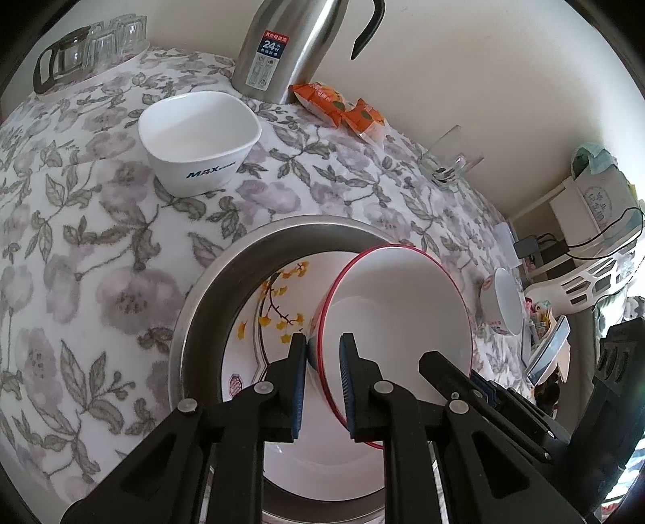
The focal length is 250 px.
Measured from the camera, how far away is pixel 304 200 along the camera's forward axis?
10.27 inches

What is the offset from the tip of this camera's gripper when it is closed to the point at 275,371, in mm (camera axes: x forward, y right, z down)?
(-40, -18, 1)

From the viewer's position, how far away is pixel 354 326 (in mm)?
165

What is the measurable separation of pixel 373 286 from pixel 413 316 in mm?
39

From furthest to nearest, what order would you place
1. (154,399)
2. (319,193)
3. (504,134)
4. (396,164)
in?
(504,134) → (396,164) → (319,193) → (154,399)

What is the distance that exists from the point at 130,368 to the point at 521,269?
80.8 centimetres

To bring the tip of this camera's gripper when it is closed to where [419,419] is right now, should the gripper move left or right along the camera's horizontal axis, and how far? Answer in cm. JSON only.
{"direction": "right", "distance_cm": 2.9}

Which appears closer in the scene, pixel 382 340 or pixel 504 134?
pixel 382 340

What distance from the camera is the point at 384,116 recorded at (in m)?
0.451

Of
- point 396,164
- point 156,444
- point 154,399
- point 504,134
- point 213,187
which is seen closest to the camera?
point 156,444

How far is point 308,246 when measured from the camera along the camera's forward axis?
6.69 inches

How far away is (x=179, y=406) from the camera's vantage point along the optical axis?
0.206 ft

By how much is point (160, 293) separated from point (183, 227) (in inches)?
2.48

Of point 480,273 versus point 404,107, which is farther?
point 404,107

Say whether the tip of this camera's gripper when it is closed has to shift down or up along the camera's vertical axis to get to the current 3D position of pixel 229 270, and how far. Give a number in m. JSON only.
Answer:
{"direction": "up", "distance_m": 0.039}

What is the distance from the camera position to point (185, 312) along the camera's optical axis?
11.8 centimetres

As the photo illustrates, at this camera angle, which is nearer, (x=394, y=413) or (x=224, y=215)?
(x=394, y=413)

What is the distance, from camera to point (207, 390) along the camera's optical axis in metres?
0.110

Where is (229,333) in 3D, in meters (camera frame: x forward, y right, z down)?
(0.128, -0.051, 0.031)

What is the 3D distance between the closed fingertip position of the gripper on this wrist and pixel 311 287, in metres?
0.052

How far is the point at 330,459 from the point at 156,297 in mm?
178

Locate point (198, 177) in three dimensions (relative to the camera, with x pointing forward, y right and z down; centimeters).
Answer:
(17.6, -10.3, -8.3)

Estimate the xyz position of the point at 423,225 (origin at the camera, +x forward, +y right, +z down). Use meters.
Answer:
(0.343, 0.151, -0.077)

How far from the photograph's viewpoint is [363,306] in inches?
6.69

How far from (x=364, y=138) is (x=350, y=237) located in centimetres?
24.9

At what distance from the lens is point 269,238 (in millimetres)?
156

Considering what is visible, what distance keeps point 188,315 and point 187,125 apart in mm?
214
